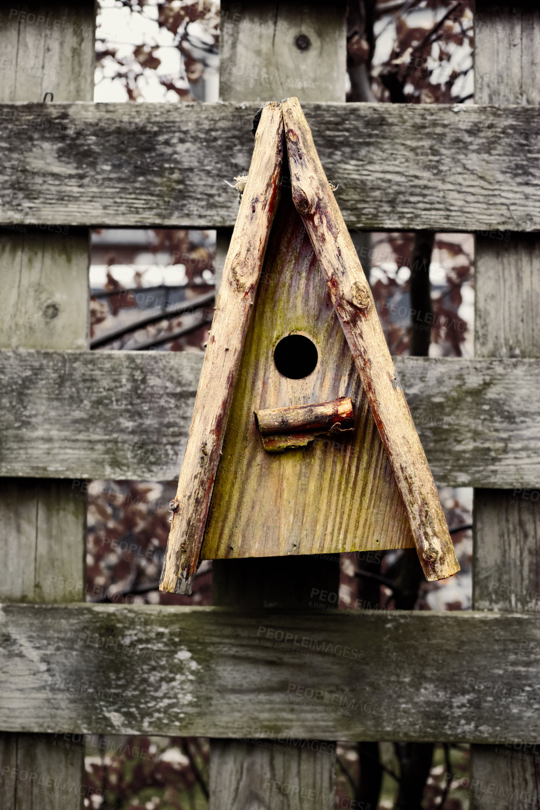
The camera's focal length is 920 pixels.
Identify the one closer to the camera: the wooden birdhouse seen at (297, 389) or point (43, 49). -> The wooden birdhouse seen at (297, 389).
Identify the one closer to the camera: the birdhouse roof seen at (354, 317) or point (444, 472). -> The birdhouse roof seen at (354, 317).
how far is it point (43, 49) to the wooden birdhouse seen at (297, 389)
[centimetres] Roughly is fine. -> 40 centimeters.
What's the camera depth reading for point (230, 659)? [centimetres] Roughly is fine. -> 79 centimeters.
